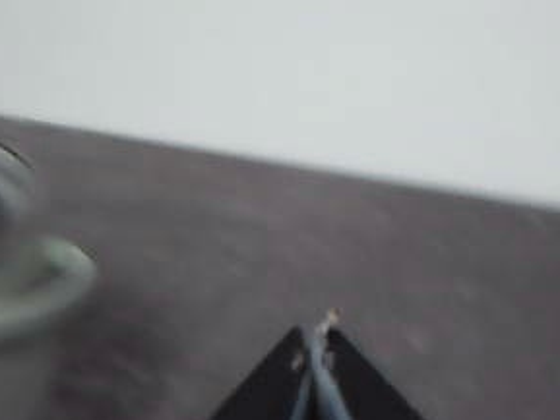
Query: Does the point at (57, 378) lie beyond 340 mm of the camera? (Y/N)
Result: Y.
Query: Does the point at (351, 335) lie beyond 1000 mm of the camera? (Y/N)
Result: N.
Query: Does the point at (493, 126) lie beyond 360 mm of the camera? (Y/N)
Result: Y.
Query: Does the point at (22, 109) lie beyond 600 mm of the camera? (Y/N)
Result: Y.
